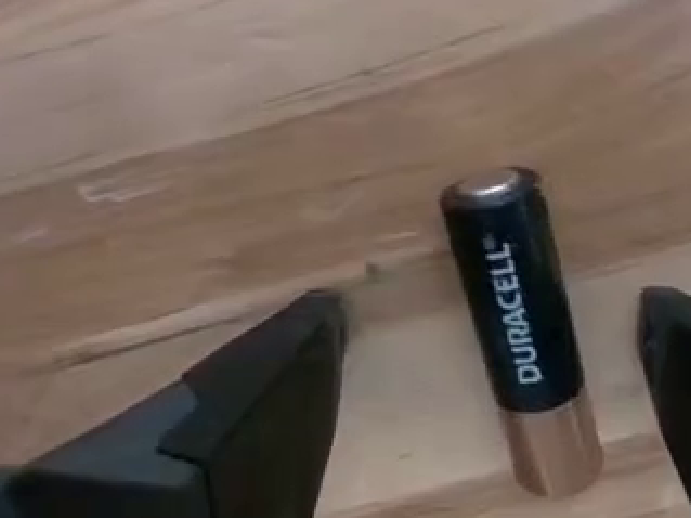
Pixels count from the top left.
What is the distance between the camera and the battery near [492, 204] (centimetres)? Estimated at 8.9 cm.
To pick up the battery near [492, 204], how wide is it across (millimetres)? Approximately 13 mm.
